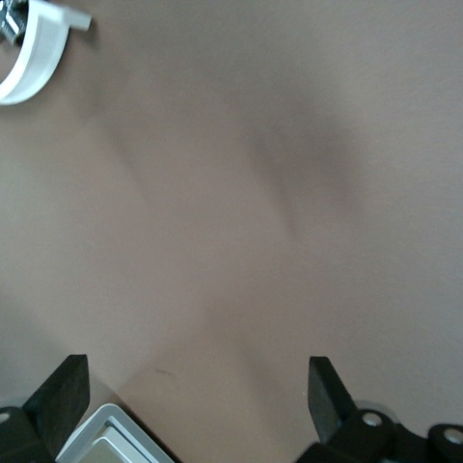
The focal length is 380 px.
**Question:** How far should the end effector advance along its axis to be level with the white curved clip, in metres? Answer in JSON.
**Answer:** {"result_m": 0.068}

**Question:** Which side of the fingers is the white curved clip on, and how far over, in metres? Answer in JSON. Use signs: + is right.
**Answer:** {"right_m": -0.090}

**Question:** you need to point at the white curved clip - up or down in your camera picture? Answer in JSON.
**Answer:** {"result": "up"}

